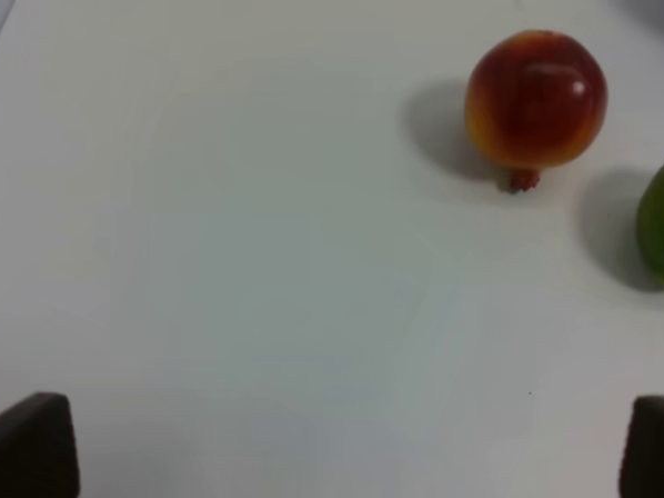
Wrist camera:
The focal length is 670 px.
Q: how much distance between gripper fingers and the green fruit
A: 11.7 inches
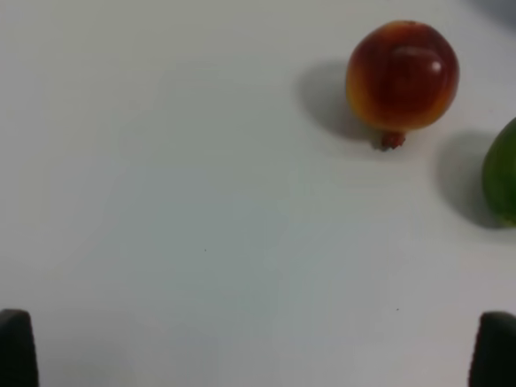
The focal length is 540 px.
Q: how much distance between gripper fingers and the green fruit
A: 11.8 inches
